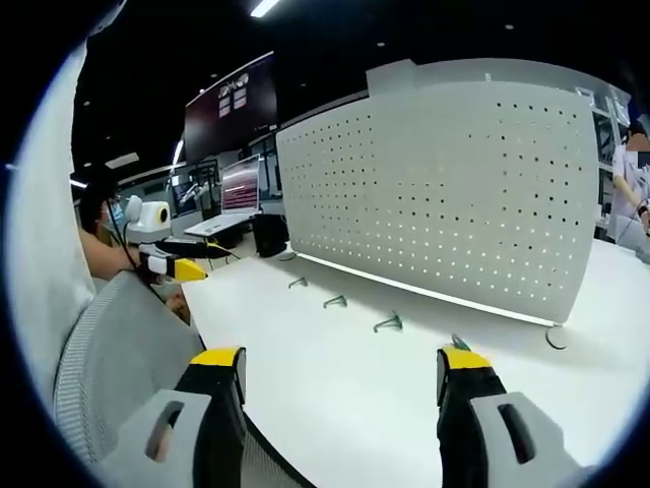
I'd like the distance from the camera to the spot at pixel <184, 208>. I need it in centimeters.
401.3
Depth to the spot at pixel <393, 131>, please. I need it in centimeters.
31.9
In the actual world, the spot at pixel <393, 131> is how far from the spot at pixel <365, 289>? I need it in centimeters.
30.5
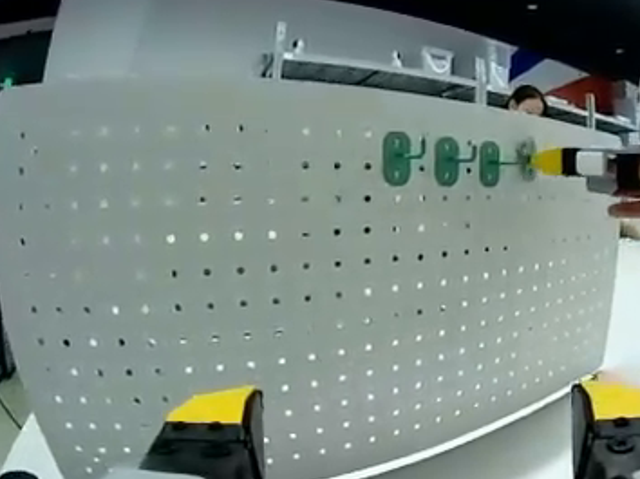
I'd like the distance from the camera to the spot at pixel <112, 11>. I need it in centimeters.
205.7
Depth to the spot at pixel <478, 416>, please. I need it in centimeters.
38.0
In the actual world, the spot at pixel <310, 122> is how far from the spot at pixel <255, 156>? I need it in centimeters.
4.9
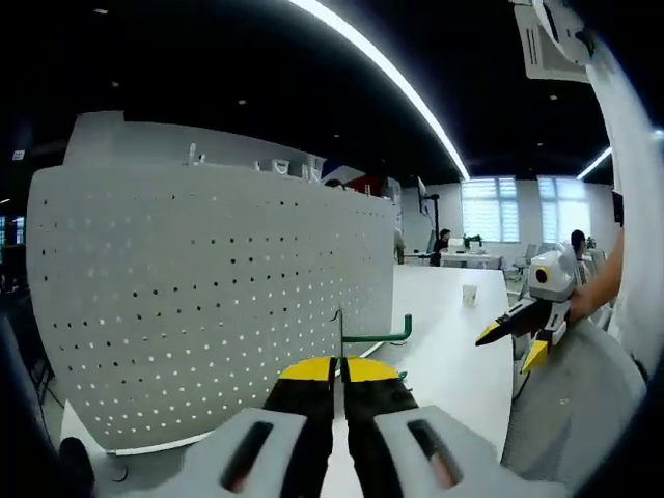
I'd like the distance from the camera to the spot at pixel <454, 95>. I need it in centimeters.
201.5
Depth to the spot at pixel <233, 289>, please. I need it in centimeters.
25.2
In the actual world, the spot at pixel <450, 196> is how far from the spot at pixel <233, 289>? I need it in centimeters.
616.2
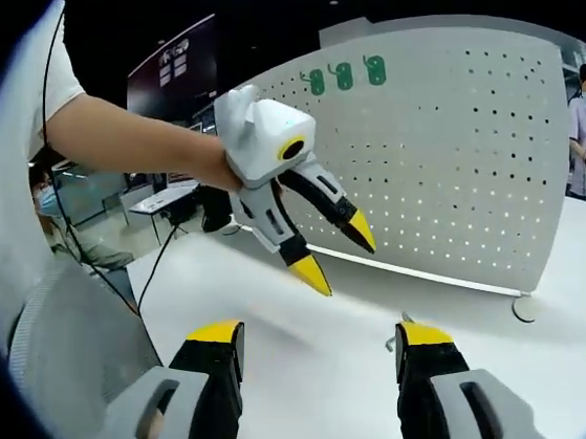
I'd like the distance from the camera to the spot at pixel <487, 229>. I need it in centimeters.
21.0
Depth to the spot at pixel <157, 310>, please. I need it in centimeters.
32.6
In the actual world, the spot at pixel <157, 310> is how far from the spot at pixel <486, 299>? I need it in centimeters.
54.2
